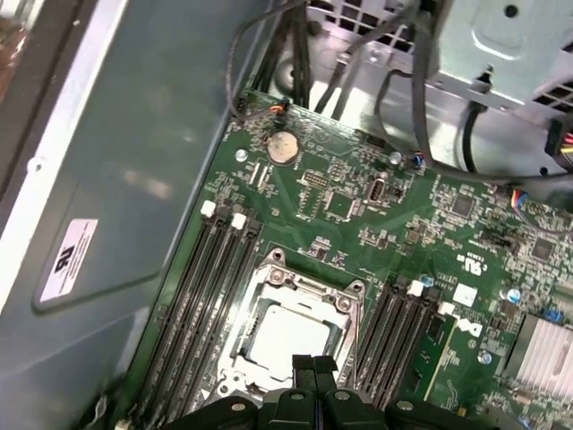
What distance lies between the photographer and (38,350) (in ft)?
0.422

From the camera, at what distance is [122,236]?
15.7 centimetres

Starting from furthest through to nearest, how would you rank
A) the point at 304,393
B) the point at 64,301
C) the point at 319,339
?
1. the point at 319,339
2. the point at 64,301
3. the point at 304,393

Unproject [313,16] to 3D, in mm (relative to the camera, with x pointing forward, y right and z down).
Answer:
(238, 18, -138)

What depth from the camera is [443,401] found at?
8.90 inches

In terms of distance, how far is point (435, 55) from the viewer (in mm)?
152

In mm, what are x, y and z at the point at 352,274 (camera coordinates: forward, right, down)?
(229, 42, 35)

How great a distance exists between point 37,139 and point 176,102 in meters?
0.082

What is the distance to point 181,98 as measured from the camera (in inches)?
6.38

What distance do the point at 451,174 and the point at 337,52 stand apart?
0.116 m

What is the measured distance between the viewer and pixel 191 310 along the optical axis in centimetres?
23.1

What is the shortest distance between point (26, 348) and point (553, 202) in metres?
0.302

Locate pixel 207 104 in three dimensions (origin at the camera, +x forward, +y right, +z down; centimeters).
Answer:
(19.6, -4.4, -6.4)

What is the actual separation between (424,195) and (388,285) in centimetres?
6.3

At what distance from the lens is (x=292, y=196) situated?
9.12 inches

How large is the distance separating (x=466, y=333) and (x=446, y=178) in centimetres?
10.1

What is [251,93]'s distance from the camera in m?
0.235

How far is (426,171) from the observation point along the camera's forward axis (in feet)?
0.754

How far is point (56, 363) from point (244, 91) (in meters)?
0.184

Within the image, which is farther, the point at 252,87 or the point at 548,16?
the point at 252,87

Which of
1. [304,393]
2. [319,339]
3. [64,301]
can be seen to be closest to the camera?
[304,393]

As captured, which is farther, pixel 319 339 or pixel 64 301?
pixel 319 339

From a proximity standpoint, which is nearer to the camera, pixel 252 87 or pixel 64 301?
pixel 64 301
